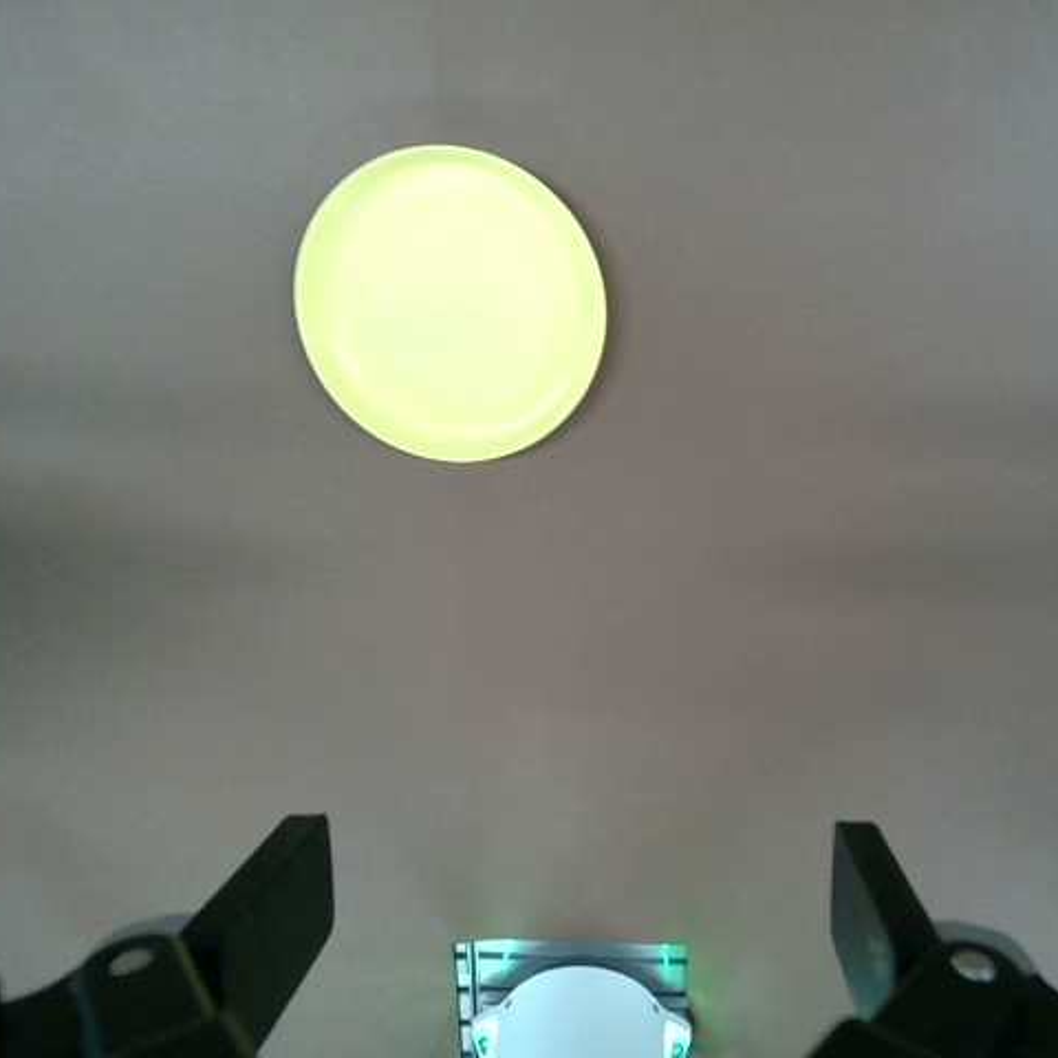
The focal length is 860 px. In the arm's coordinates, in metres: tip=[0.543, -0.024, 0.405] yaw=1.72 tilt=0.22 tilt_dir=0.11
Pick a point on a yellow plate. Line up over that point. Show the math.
Yellow plate: pixel (448, 276)
Spot straight below the gripper: (628, 417)
Error right in the image ≈ -0.108 m
Error up in the image ≈ 0.089 m
Image right, in the arm's axes = (cos(yaw), sin(yaw)) = (cos(1.72), sin(1.72)) = (-0.149, 0.989)
Image up, in the arm's axes = (-sin(yaw), cos(yaw)) = (-0.989, -0.149)
Move = error right · image right + error up · image up = -0.108 · (-0.149, 0.989) + 0.089 · (-0.989, -0.149) = (-0.072, -0.120) m
New position = tip + move = (0.543, -0.024) + (-0.072, -0.120) = (0.471, -0.144) m
Length of the move = √((-0.072)² + (-0.120)²) = 0.140 m
Lined up before moving (within 0.02 m)? 0.140 ≥ 0.02, so no
